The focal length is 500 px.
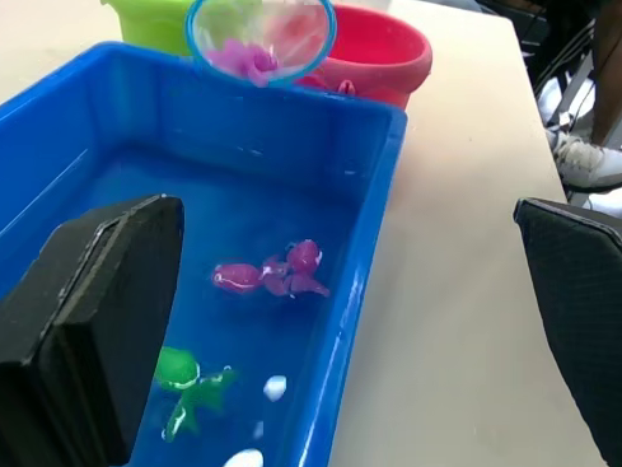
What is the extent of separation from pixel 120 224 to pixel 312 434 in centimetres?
9.4

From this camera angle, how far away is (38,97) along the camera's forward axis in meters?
0.248

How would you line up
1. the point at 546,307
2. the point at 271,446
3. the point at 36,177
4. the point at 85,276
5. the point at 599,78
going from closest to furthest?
the point at 85,276
the point at 546,307
the point at 271,446
the point at 36,177
the point at 599,78

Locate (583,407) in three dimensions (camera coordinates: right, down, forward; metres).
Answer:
(0.042, 0.027, 0.076)

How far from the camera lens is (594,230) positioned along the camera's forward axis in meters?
0.074

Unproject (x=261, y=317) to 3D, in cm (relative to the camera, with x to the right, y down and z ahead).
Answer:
(-2.3, 3.9, 23.4)

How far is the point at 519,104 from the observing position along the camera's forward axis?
487mm

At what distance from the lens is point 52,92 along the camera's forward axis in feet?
0.819

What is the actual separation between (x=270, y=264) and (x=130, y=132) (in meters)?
0.139

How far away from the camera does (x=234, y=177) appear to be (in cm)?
31.9

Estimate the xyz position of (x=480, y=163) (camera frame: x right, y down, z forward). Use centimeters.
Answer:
(13.6, -5.6, 39.7)

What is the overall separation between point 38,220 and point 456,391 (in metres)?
0.226

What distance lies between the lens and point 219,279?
9.63 inches

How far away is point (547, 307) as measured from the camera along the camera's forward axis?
0.087 m

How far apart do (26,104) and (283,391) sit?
17.9 centimetres

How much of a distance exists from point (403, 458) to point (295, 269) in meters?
0.100

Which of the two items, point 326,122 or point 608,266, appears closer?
point 608,266

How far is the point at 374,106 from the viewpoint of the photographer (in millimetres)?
276

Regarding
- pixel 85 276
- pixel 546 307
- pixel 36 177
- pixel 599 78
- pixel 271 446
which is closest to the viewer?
pixel 85 276

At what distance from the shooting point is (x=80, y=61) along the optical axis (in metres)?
0.273

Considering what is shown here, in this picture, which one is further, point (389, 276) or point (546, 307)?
point (389, 276)

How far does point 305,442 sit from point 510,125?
396mm

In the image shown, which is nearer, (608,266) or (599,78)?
(608,266)
